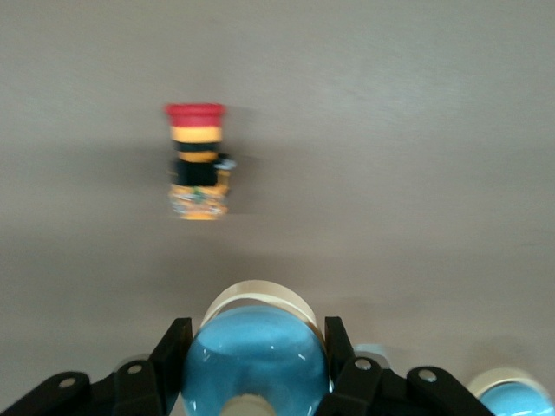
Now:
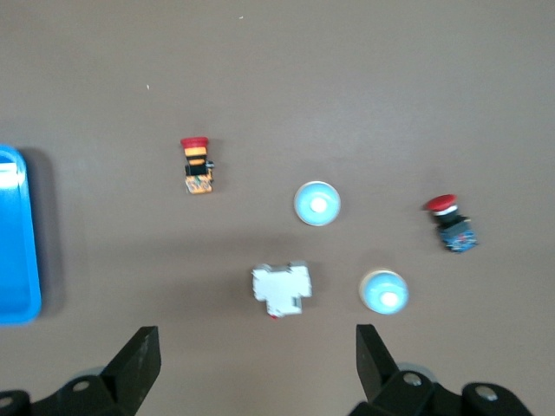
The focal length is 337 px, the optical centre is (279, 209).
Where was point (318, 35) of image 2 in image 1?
out of view
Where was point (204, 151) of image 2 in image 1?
[215, 134]
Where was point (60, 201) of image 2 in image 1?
out of view
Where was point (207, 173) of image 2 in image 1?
[218, 183]
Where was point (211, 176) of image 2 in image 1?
[225, 187]
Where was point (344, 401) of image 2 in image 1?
out of view
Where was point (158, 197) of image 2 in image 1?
[116, 211]
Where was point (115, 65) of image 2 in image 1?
out of view
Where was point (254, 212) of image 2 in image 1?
[299, 258]
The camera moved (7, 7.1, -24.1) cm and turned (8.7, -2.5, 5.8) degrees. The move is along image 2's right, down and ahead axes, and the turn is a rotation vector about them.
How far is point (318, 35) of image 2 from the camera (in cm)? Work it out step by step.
In image 1: out of view, so can't triangulate
Estimated depth: about 46.8 cm
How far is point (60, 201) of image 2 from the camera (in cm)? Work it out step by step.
In image 1: out of view, so can't triangulate
Estimated depth: about 50.5 cm
